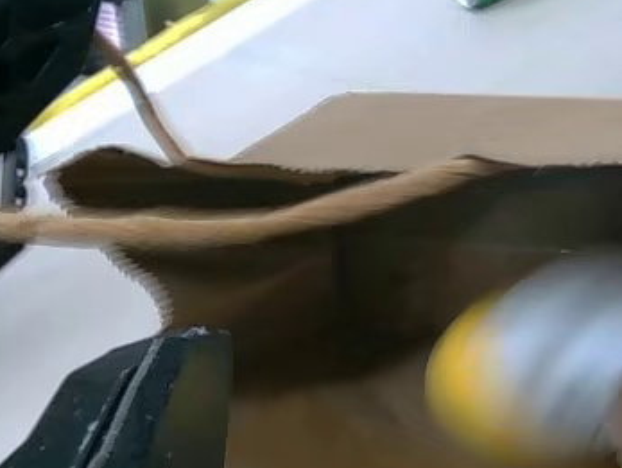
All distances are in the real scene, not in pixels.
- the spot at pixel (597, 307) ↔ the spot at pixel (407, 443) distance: 2.9in.
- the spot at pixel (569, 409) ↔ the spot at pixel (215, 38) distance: 26.0in.
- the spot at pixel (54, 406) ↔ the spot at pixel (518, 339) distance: 5.1in.
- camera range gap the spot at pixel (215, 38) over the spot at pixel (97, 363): 26.7in.
